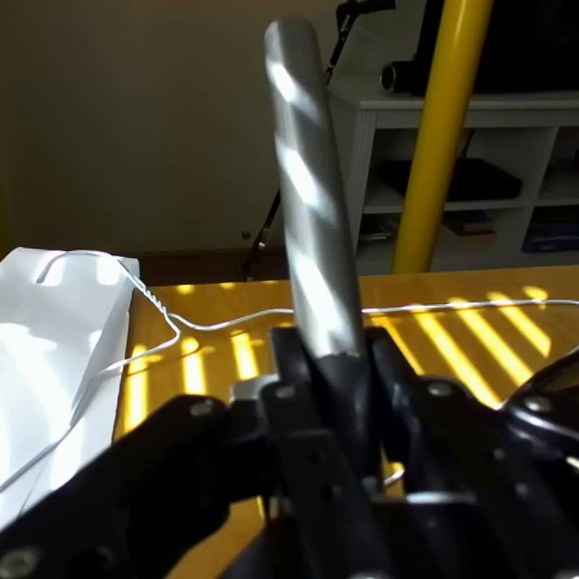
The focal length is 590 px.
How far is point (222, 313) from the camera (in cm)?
35.0
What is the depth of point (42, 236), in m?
2.02
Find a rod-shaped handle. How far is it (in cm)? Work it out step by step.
Location: (314, 202)
Opposite edges: (281, 192), (341, 184)
Apparent span = √((341 - 281)² + (192 - 184)²) = 61 px
True span ≈ 1.6 cm
Distance = focal length · true span / apparent span = 590 · 1.6 / 61 = 15.5 cm
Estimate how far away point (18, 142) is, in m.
1.83
